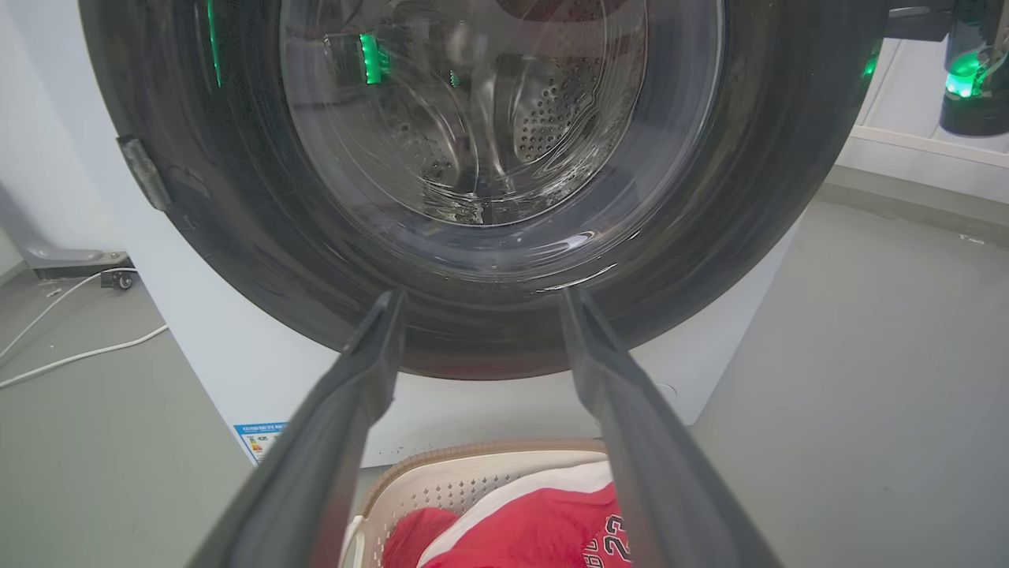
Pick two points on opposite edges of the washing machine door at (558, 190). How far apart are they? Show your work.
Physical size: about 47.6 cm
Endpoints: (143, 190), (817, 190)
Apparent size = 817 - 143 = 674 px
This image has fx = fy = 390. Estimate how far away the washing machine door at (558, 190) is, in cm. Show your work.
Distance = focal length * physical size / apparent size = 390 * 47.6 / 674 = 27.5 cm
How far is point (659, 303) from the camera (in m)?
0.339
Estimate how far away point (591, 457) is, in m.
0.408
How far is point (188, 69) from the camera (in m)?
0.220
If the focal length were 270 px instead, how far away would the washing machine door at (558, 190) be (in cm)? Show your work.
Distance = focal length * physical size / apparent size = 270 * 47.6 / 674 = 19.1 cm
